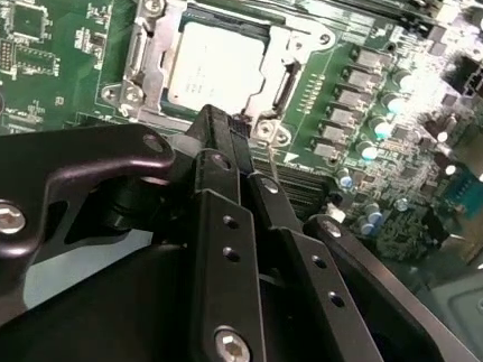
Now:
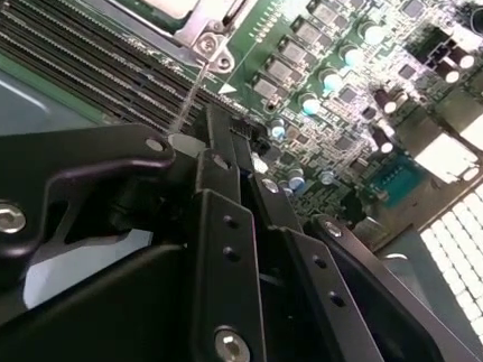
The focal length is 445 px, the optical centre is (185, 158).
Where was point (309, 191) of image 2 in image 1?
[389, 219]
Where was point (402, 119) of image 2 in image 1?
[458, 139]
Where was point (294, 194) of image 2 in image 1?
[375, 225]
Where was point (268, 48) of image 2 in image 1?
[317, 116]
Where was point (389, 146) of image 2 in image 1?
[452, 168]
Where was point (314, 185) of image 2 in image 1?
[392, 213]
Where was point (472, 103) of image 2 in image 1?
out of view
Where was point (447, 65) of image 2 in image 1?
out of view
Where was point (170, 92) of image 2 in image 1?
hidden
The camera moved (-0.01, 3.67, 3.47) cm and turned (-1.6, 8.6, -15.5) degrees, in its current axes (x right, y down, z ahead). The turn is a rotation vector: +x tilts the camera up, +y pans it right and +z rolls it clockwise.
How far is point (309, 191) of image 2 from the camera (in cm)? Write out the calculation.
Same point in image 1: (389, 219)
Lens distortion: small
Without the rotation = (389, 219) rotated by (1.6, -8.6, 15.5) degrees = (293, 244)
Disparity in y = 244 - 191 = 53 px
Pixels from centre = 244 - 158 = 86 px
Depth = (focal length * move down - pixels from centre * move ahead) / disparity = (445 * 3.67 - 86 * 3.47) / 53 = (1633.15 - 298.42) / 53 = 1334.73 / 53 = 25.2 cm
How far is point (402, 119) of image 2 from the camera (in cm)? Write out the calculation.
Same point in image 1: (458, 139)
Lens distortion: small
Without the rotation = (458, 139) rotated by (1.6, -8.6, 15.5) degrees = (371, 188)
Disparity in y = 188 - 119 = 69 px
Pixels from centre = 188 - 158 = 30 px
Depth = (focal length * move down - pixels from centre * move ahead) / disparity = (445 * 3.67 - 30 * 3.47) / 69 = (1633.15 - 104.1) / 69 = 1529.05 / 69 = 22.2 cm
